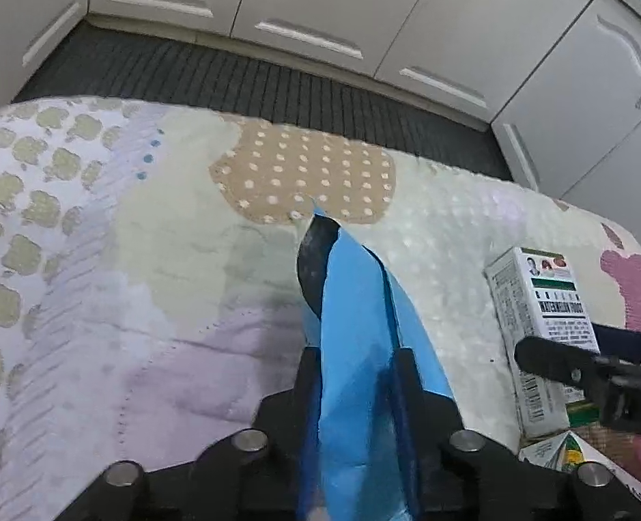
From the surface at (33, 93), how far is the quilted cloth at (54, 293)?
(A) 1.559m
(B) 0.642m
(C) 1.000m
(C) 1.000m
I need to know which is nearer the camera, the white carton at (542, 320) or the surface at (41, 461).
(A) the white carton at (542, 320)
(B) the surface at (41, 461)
(B) the surface at (41, 461)
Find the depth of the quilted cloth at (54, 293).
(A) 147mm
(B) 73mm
(A) 147mm
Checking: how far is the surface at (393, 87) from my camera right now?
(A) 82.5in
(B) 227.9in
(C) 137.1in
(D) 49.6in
(D) 49.6in
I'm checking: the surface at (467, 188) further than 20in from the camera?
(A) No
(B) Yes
(A) No
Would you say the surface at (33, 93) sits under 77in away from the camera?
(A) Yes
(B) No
(A) Yes
